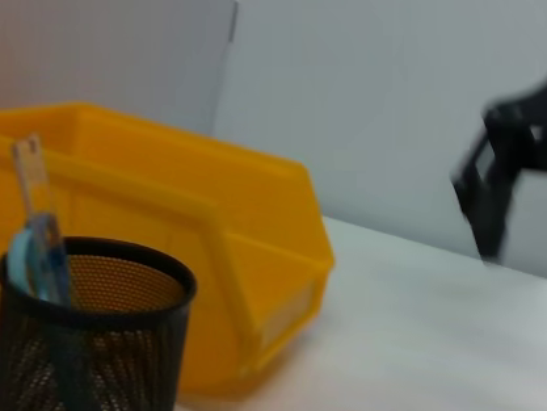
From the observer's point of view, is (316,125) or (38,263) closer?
(38,263)

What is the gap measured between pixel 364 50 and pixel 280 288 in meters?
0.380

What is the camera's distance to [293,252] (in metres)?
0.541

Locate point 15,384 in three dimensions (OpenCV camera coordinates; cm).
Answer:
(-10.2, 7.1, 32.1)

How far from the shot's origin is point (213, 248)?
0.420 meters

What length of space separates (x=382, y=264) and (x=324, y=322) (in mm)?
168

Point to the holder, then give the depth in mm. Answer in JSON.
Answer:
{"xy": [93, 384], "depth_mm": 316}

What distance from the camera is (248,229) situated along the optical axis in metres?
0.549

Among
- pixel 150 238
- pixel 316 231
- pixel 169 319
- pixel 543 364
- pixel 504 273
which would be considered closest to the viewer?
pixel 169 319

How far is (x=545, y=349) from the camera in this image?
622mm

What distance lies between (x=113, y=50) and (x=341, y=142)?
29.0 cm

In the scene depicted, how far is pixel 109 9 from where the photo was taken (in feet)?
2.121

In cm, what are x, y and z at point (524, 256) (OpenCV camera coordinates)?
(25.8, 5.3, 82.0)

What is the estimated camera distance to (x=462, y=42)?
803mm

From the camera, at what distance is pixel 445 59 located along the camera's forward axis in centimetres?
81.2

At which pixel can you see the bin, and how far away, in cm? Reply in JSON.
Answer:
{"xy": [144, 226], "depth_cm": 43.4}

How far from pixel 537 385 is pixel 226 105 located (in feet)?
1.567

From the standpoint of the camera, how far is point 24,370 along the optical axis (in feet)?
1.041

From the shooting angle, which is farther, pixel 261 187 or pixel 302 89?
pixel 302 89
